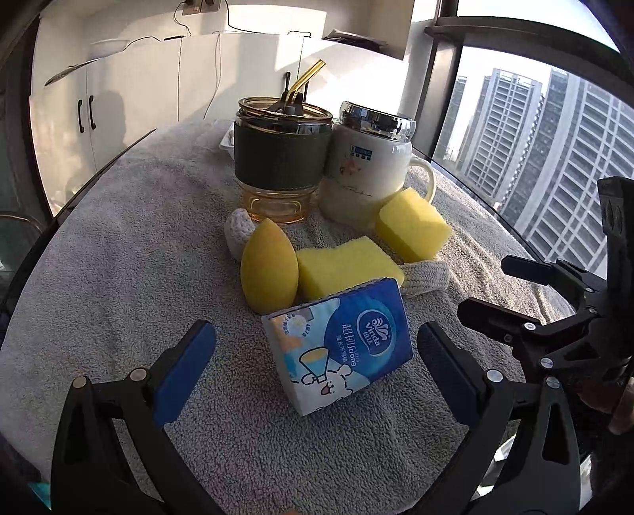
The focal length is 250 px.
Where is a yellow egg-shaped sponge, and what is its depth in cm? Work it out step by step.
Location: (269, 274)
Edges: (240, 267), (297, 264)
Apparent size = √((297 - 240)² + (267 - 264)²) = 57 px
Physical size ≈ 3.7 cm
Depth = focal length · physical size / apparent size = 250 · 3.7 / 57 = 16.2 cm
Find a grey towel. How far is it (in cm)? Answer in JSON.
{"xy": [139, 262], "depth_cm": 16.9}
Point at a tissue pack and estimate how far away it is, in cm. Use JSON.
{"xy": [333, 346], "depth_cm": 10.7}
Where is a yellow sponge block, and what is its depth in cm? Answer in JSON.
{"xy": [410, 224], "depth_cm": 20.7}
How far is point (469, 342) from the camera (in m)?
0.157
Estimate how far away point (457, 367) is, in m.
0.069
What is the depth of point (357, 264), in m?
0.170
